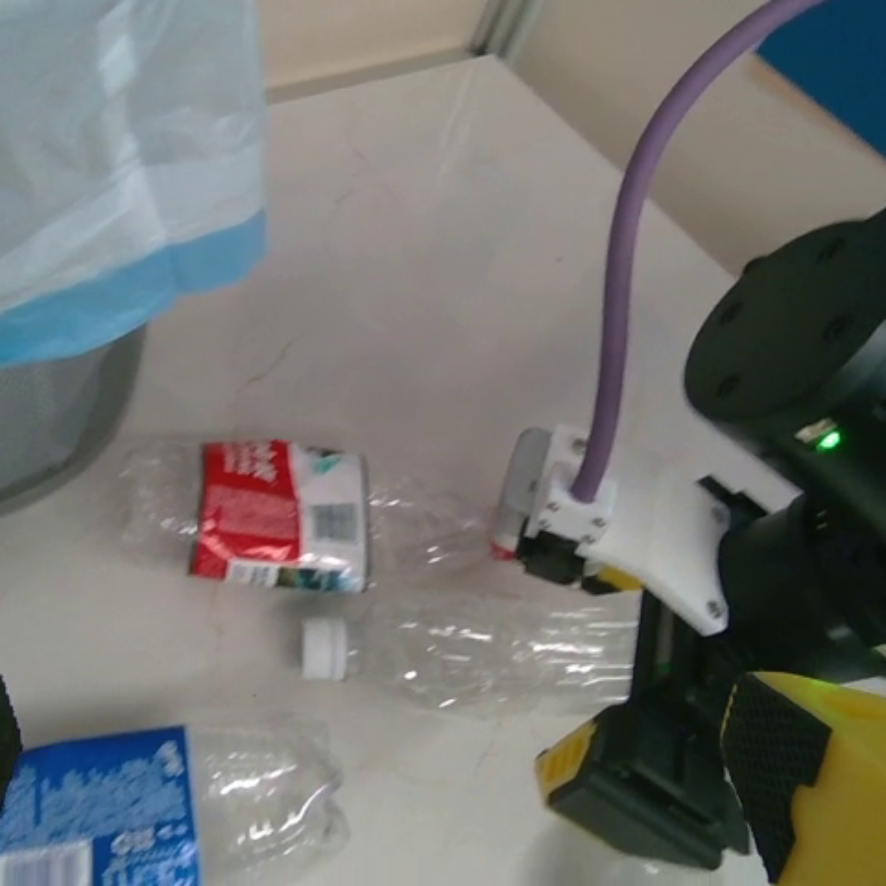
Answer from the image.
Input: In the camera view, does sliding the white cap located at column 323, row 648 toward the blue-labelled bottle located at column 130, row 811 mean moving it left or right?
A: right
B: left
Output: B
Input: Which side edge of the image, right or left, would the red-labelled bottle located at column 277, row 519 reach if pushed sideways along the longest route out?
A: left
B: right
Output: B
